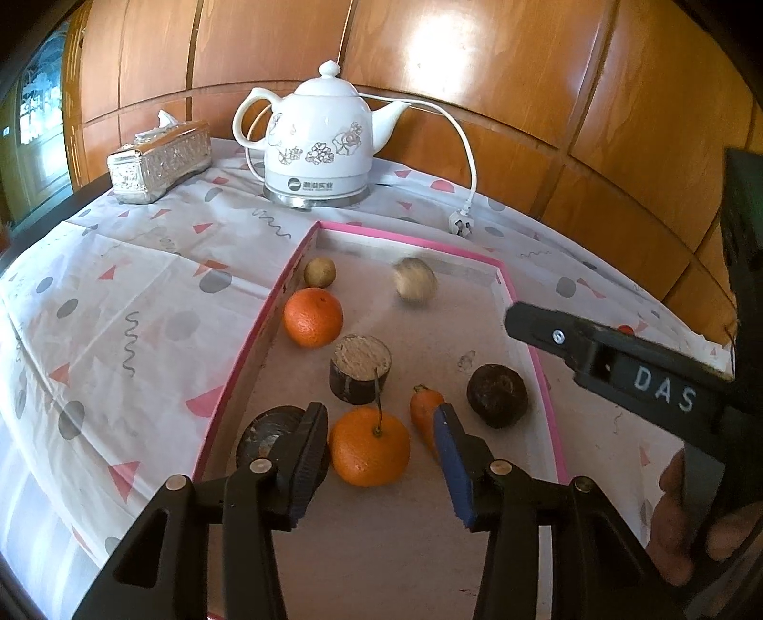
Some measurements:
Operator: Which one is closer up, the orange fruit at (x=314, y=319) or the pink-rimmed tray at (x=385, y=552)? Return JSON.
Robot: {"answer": "pink-rimmed tray"}
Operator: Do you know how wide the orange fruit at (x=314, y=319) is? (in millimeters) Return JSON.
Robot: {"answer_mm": 37}
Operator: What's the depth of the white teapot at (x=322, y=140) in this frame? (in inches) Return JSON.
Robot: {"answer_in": 11.0}
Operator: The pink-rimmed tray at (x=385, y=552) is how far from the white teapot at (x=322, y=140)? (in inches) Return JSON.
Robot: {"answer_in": 14.7}
